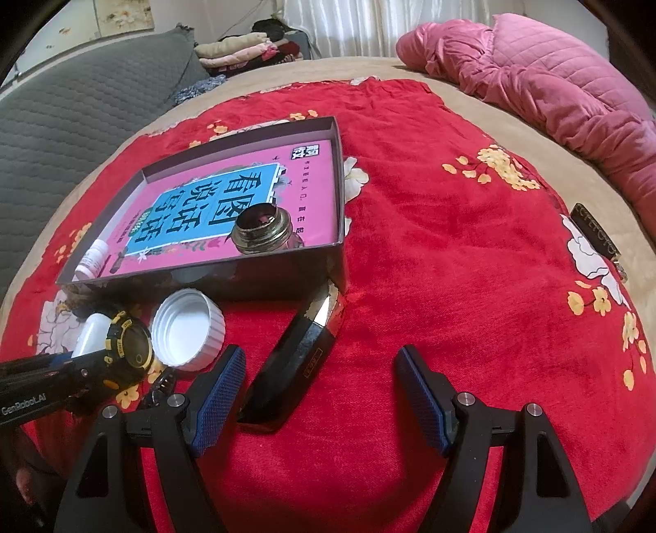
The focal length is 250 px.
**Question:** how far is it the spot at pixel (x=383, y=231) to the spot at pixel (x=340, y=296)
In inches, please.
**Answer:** 2.4 in

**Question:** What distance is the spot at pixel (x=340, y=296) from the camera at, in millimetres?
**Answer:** 133 mm

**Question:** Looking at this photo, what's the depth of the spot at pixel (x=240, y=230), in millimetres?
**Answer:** 133 mm

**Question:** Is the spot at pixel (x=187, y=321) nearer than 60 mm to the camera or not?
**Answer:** No

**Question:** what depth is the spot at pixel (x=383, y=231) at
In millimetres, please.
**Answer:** 166 mm

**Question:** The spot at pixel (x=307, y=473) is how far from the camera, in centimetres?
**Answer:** 9.0 cm

